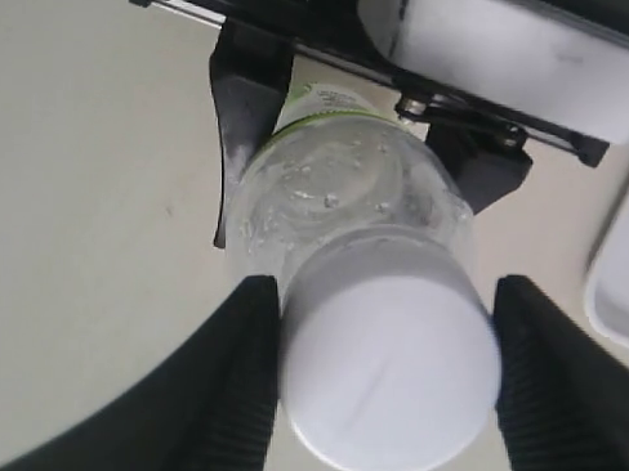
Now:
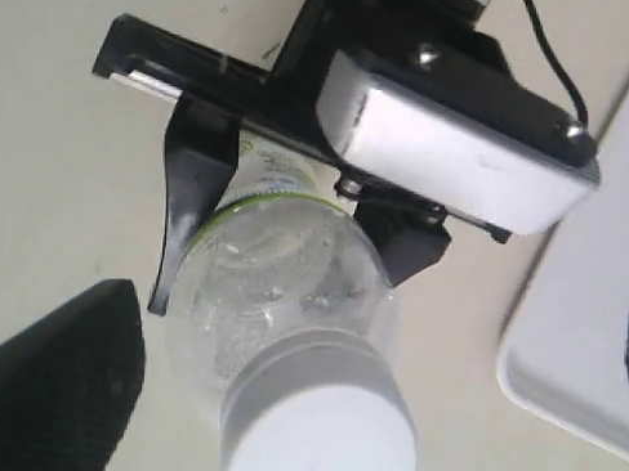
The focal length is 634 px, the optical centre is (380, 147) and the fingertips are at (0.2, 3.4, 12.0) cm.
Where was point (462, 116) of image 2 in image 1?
out of view
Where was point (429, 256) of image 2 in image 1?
[509, 182]
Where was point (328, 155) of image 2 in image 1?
[381, 69]
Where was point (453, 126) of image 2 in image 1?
[520, 11]
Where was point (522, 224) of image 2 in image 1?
[615, 129]
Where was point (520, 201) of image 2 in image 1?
[611, 99]
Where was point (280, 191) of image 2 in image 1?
[335, 111]
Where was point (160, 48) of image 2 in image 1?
out of view
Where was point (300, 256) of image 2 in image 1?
[360, 168]
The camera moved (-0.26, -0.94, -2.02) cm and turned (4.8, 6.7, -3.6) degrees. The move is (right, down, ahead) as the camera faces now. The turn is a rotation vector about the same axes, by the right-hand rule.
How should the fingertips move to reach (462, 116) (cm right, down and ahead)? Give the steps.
In image 1: out of view, so can't triangulate
Depth ≈ 14.7 cm
Right of the camera = (x - centre x) * depth / focal length = (462 - 380) * 14.7 / 634 = 1.9 cm
Down from the camera = (y - centre y) * depth / focal length = (116 - 147) * 14.7 / 634 = -0.7 cm
Offset = (right, down, depth) - fingertips = (1.9, -0.7, 14.7) - (0.2, 3.4, 12.0) = (1.7, -4.1, 2.7) cm
Would closing now pinch that exact spot? no
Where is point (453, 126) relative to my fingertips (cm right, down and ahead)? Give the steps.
In image 1: (520, 11)
Lens distortion: small
With the camera's turn undone = (520, 11) rotated by (-4.8, -6.7, 3.6) degrees = (449, 74)
Shift in y = 74 - 126 = -52 px
Pixels from centre = 74 - 147 = -73 px
Depth = (focal length * move down - pixels from centre * move ahead) / shift = (634 * (-0.94) - (-73) * (-2.02)) / (-52) = (-595.96 - 147.46) / (-52) = -743.42 / (-52) = 14.3 cm
Right of the camera = (x - centre x) * depth / focal length = (453 - 380) * 14.3 / 634 = 1.6 cm
Down from the camera = (y - centre y) * depth / focal length = (126 - 147) * 14.3 / 634 = -0.5 cm
Offset = (right, down, depth) - fingertips = (1.6, -0.5, 14.3) - (0.2, 3.4, 12.0) = (1.4, -3.9, 2.3) cm
Would closing now pinch that exact spot? no
